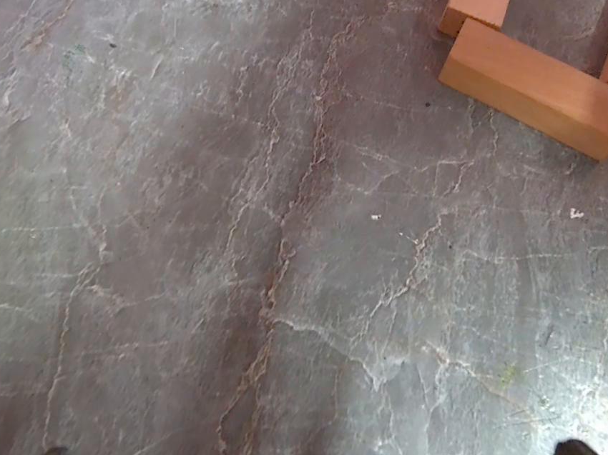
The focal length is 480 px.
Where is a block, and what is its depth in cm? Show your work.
Position in the image: (495, 68)
Endpoints: (524, 123), (554, 59)
Size in the image = sqrt((554 - 524)^2 + (123 - 59)^2) = 71 px
Actual size: about 2.8 cm
Depth = focal length * actual size / size in the image = 480 * 2.8 / 71 = 18.9 cm
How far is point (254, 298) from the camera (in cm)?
16.7
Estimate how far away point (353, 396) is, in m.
0.16
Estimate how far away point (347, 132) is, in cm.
19.8
